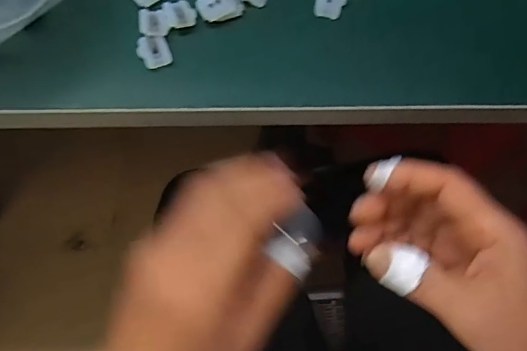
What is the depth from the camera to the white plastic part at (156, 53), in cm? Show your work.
Opposite edges: (136, 52), (171, 52)
True span across the line of sight ≈ 2.1 cm
Apparent span = 171 - 136 = 35 px
Focal length ≈ 430 px
Distance from the camera = focal length * true span / apparent span = 430 * 2.1 / 35 = 25.8 cm
